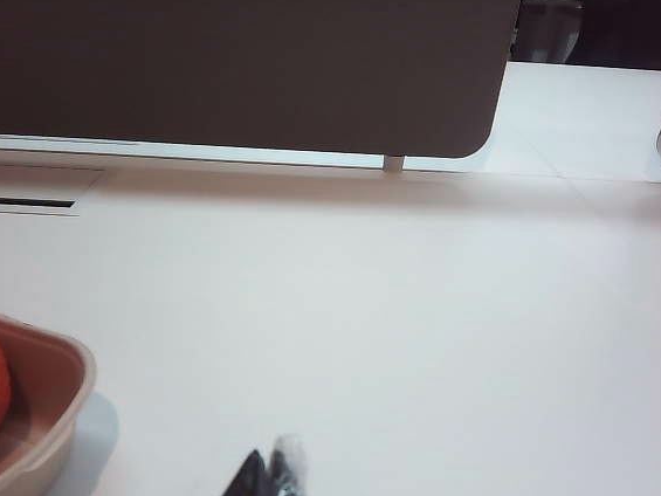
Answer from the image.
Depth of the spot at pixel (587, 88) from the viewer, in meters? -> 1.102 meters
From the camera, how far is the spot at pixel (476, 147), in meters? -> 0.608 meters
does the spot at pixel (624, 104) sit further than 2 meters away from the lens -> nope
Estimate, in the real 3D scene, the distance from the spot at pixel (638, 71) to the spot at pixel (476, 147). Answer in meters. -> 0.950 meters
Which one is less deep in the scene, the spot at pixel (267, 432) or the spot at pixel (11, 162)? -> the spot at pixel (267, 432)
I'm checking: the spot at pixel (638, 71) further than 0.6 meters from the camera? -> yep
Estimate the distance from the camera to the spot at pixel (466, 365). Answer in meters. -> 0.342 meters
